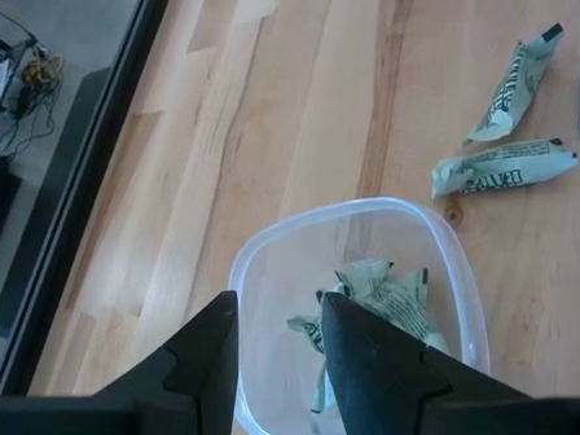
Query: Is the green packet near column 517, row 163 on the left or right of the gripper as seen in the photo?
Result: For the green packet near column 517, row 163, it's right.
Query: Is the gripper going to be short of the green packet near column 517, row 163 even after moving 7 inches in the direction it points? Write 1 for yes and 0 for no.
Result: 0
Query: In the wrist camera's image, what's the vertical gap between the green packet near column 517, row 163 and the gripper's pointing direction?
Result: It's 1.0 inches up.
